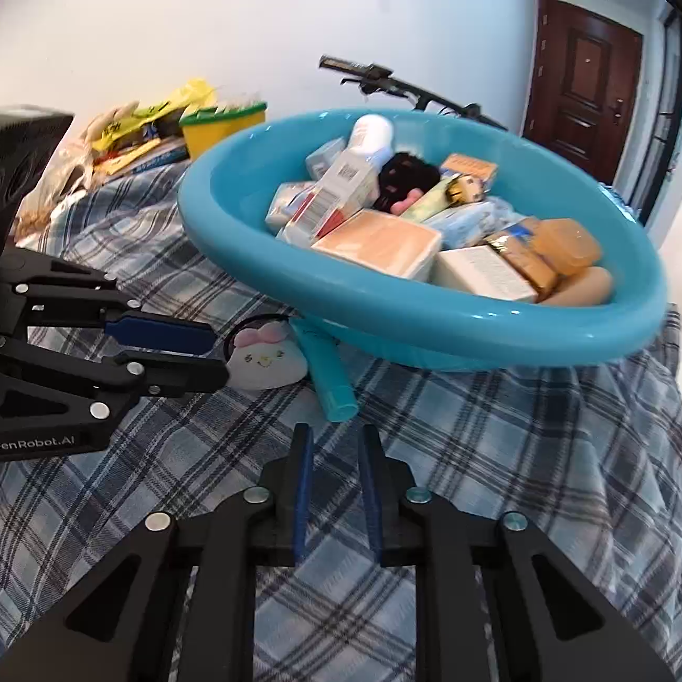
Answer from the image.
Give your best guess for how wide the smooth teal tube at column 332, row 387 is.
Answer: 1.8 centimeters or so.
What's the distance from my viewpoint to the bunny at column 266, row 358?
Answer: 17.1 centimeters or so.
